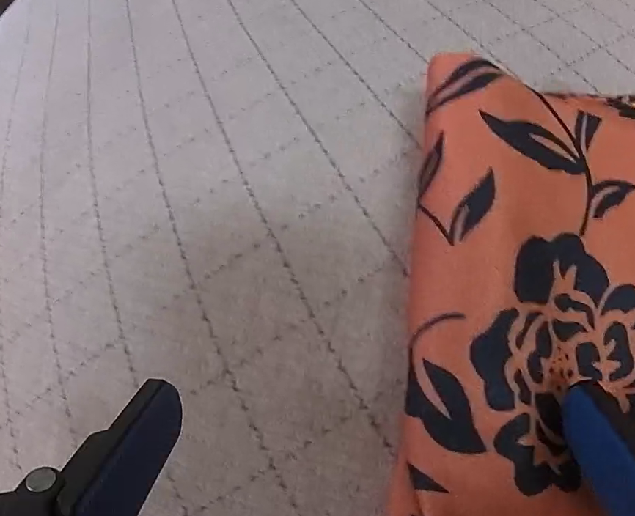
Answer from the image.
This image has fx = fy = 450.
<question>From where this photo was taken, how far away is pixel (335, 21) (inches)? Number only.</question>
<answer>9.1</answer>
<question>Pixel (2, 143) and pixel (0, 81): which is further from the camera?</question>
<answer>pixel (0, 81)</answer>
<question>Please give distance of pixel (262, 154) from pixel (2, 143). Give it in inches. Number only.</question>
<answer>8.0</answer>
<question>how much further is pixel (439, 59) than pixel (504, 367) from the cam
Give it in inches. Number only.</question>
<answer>1.8</answer>
